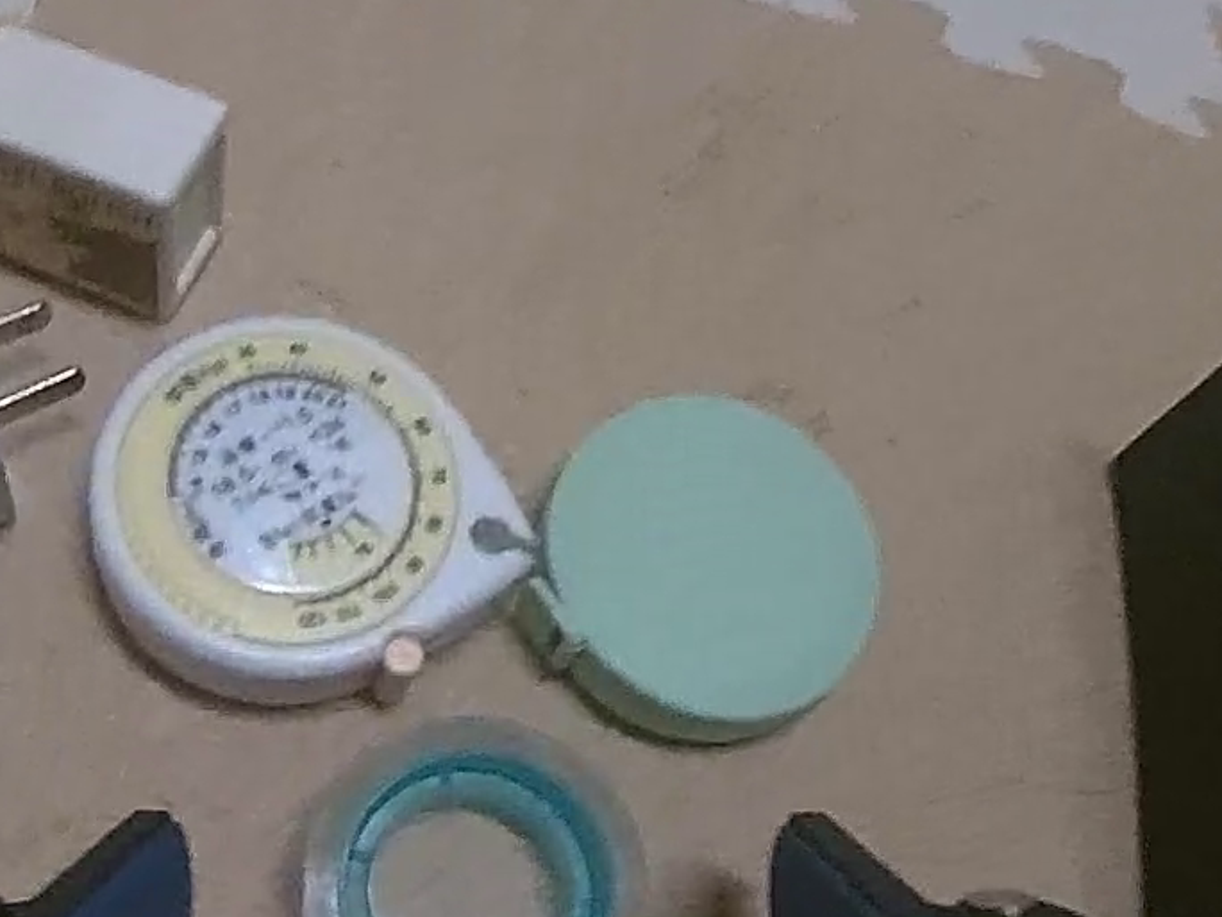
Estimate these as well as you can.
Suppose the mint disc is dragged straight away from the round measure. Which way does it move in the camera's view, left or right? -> right
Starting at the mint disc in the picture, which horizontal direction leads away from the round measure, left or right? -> right
